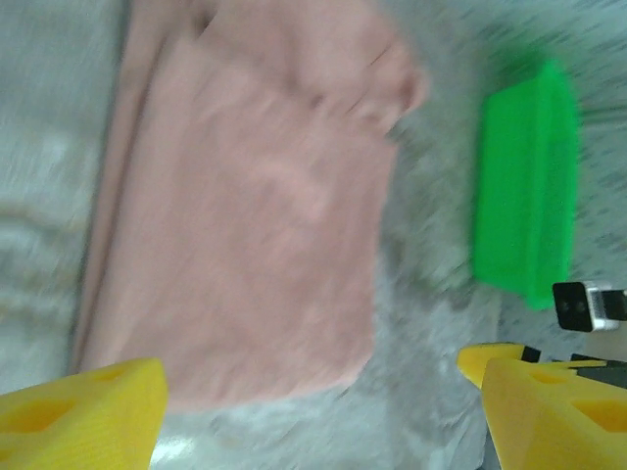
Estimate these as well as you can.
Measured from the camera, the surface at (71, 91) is 20.4 centimetres away.
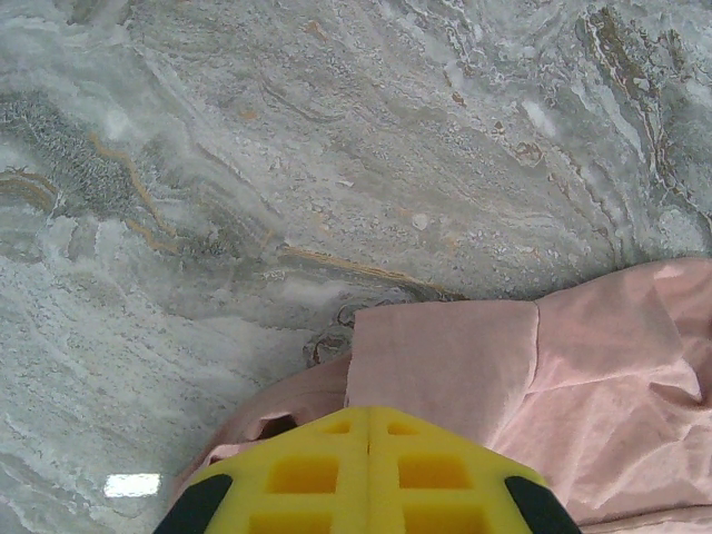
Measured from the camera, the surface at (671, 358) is 28.3 centimetres away.
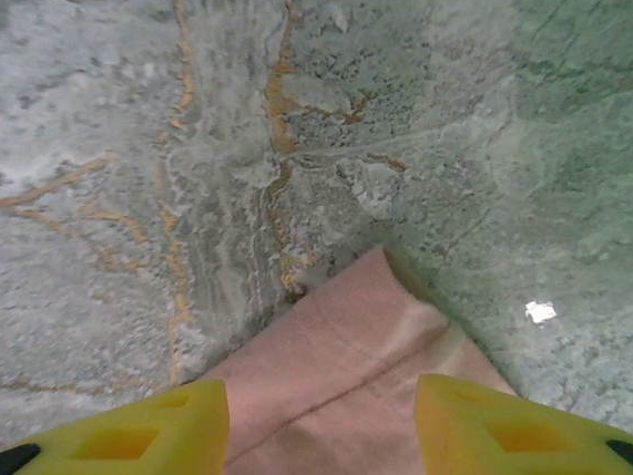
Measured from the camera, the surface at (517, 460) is 6.0 centimetres away.
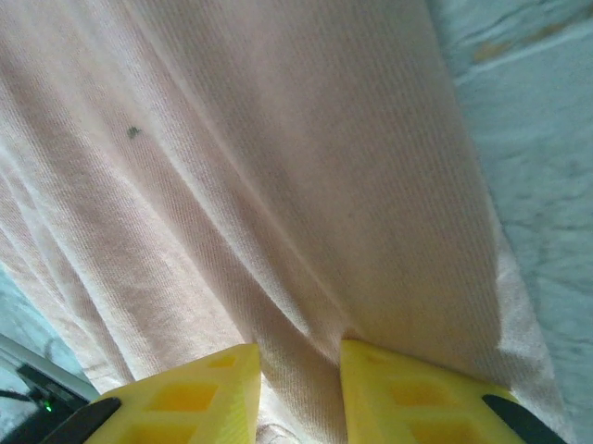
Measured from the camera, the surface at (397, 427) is 5.6 centimetres away.
